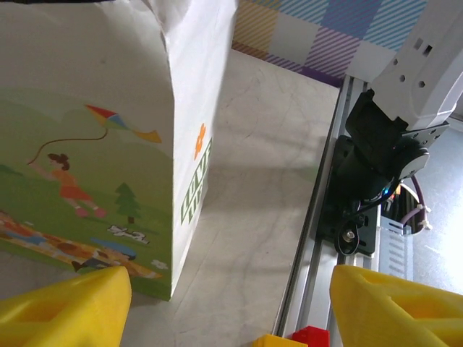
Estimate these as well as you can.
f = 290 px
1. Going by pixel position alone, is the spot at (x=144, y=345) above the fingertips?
No.
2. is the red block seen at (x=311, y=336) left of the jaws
no
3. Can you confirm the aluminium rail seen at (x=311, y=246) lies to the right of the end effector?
yes
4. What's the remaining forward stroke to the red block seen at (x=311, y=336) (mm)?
The approach depth from the fingertips to the red block seen at (x=311, y=336) is about 92 mm.
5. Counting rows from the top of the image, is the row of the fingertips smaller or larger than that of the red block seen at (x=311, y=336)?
The row number is smaller for the fingertips.
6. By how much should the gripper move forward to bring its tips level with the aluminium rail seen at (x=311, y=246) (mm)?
Depth-wise, along the approach, the aluminium rail seen at (x=311, y=246) lies in front of the fingers by 198 mm.
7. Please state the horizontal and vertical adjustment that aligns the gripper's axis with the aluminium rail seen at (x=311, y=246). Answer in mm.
In the tool frame, pointing the fingers straight at the aluminium rail seen at (x=311, y=246) calls for a shift of 100 mm to the right and 154 mm down.
